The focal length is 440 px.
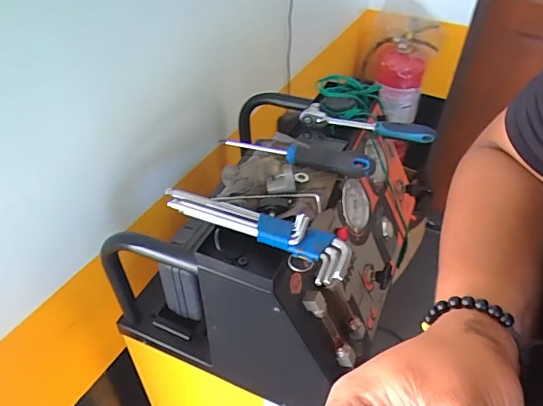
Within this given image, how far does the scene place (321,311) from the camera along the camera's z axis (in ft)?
1.58

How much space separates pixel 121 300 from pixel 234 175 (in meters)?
0.26

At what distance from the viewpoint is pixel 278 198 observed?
1.648 ft

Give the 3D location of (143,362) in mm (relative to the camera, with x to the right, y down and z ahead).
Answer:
(-256, 320, 867)

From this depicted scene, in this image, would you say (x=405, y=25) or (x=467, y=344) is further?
(x=405, y=25)

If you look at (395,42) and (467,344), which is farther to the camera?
(395,42)

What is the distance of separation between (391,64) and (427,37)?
12.9cm

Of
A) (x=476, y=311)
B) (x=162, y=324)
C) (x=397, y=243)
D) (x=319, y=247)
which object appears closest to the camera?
(x=476, y=311)

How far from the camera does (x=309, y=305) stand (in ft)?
1.57

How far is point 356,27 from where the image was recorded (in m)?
1.29

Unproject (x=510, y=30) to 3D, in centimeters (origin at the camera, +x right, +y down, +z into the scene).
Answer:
(72.5, -52.3, 134.3)

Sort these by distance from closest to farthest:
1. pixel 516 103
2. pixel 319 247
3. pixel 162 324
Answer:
pixel 516 103 < pixel 319 247 < pixel 162 324

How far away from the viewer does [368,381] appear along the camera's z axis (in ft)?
0.67

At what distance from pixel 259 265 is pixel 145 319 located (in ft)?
0.91

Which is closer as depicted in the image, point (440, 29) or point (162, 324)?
point (162, 324)

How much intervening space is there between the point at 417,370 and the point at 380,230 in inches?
19.28

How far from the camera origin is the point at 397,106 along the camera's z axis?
1373 millimetres

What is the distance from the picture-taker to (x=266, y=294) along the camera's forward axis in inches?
17.61

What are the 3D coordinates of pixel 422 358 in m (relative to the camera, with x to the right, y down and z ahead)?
(0.069, 0.072, 0.203)

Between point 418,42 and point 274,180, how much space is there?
1007mm

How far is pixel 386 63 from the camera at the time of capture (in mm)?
1317

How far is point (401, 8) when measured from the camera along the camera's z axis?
4.490ft

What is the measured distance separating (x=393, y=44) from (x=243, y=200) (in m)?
1.02
